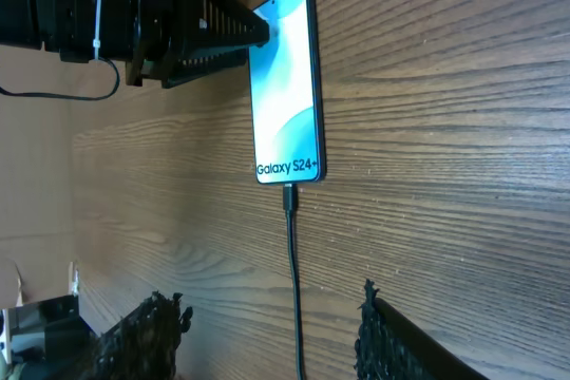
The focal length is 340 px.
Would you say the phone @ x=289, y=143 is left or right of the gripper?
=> right
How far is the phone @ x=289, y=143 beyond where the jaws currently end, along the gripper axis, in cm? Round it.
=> approximately 20 centimeters
